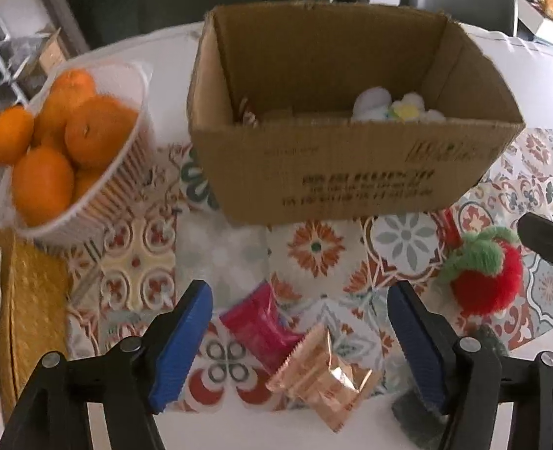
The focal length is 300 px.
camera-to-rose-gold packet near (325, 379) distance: 21.0 cm
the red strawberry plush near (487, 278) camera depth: 20.6 cm
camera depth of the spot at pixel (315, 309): 26.3 cm
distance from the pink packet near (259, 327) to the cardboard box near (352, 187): 13.2 cm
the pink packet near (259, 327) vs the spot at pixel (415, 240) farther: The spot at pixel (415, 240)
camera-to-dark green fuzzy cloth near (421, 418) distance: 20.2 cm
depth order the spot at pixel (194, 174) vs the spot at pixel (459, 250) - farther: The spot at pixel (194, 174)
